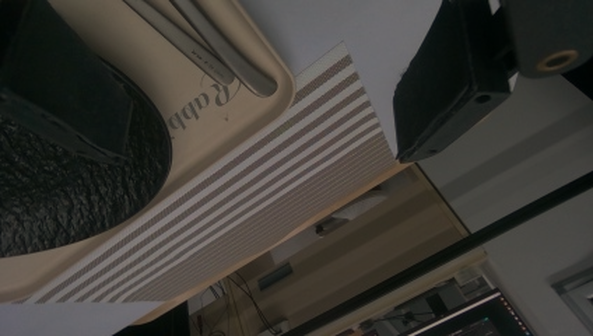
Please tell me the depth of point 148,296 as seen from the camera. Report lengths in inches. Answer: 18.9 in
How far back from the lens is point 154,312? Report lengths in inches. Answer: 24.2 in
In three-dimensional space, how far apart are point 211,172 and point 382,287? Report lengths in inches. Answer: 36.7 in
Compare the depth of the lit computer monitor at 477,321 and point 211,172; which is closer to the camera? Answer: point 211,172
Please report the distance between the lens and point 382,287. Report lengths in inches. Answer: 41.0 in
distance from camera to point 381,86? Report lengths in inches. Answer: 11.4 in
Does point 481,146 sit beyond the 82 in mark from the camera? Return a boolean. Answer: false
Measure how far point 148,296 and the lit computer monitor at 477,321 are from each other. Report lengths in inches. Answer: 62.0 in
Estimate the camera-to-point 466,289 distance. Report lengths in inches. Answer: 65.1 in
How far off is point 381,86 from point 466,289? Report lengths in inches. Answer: 69.7 in
